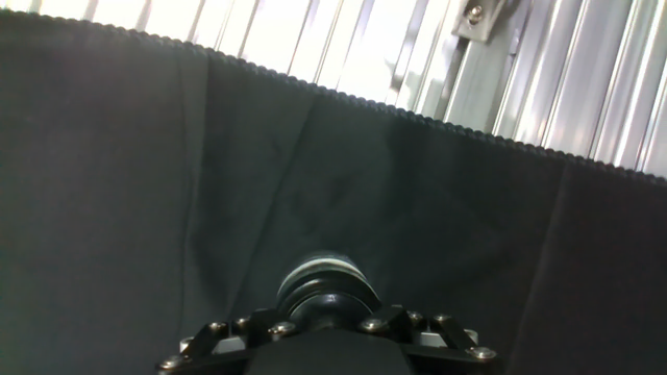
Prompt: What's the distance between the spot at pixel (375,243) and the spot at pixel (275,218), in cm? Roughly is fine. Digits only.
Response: 8

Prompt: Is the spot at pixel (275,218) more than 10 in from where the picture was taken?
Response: Yes

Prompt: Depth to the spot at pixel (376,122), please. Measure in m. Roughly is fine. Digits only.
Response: 0.36

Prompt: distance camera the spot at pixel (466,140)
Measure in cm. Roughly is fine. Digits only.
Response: 36

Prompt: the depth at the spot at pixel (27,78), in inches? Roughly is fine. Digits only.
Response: 14

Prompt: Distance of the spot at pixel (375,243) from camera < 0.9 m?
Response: Yes

